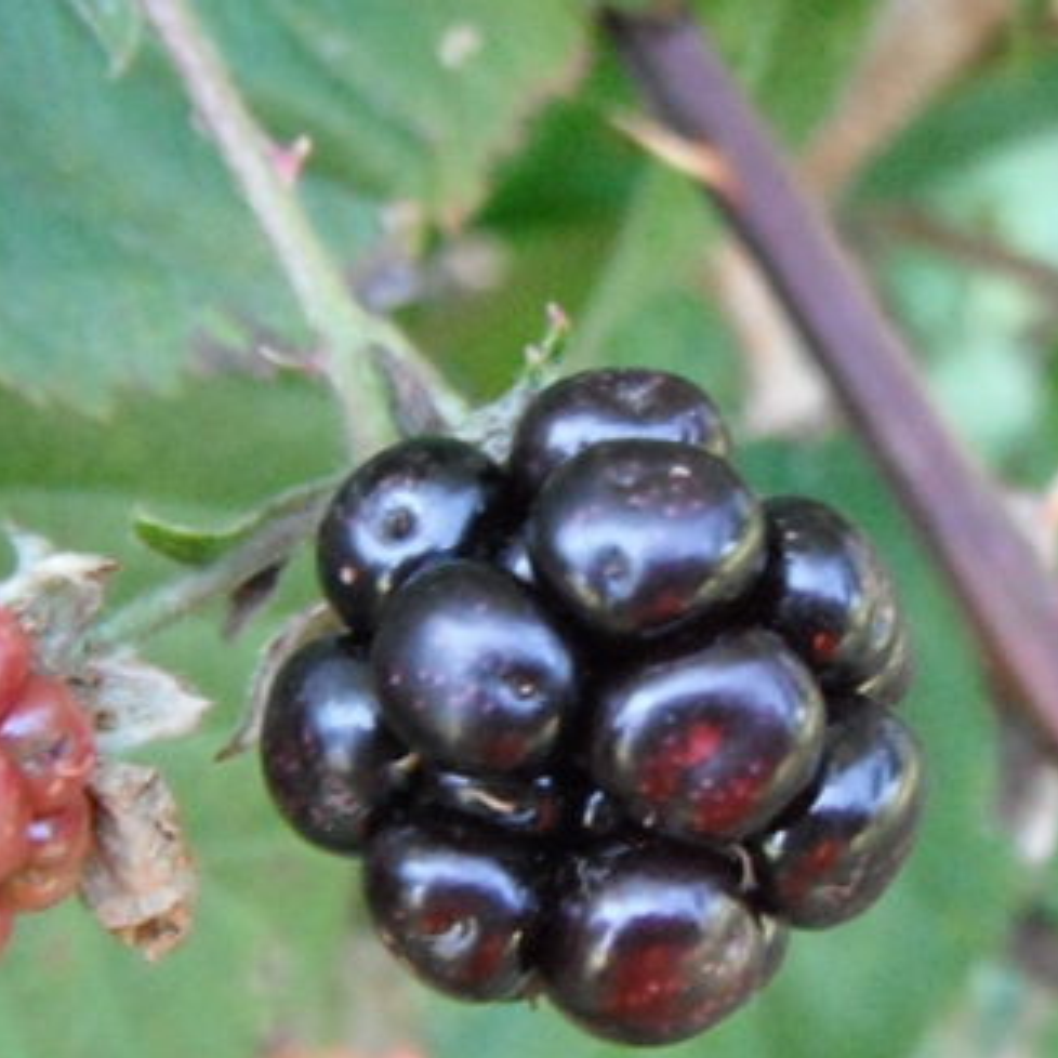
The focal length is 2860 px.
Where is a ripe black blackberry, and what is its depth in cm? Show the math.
Location: (598, 709)
Edges: (365, 468), (806, 929)
Size in the image = √((806 − 365)² + (929 − 468)²) = 638 px
Actual size ≈ 1.7 cm
Distance = focal length × actual size ÷ size in the image = 2860 × 1.7 ÷ 638 = 7.6 cm
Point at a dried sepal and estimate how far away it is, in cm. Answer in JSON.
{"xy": [137, 861], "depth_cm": 8.2}
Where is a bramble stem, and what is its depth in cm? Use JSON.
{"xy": [219, 572], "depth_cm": 8.3}
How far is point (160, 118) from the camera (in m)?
0.10
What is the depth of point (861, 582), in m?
0.08
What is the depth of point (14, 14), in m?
0.10
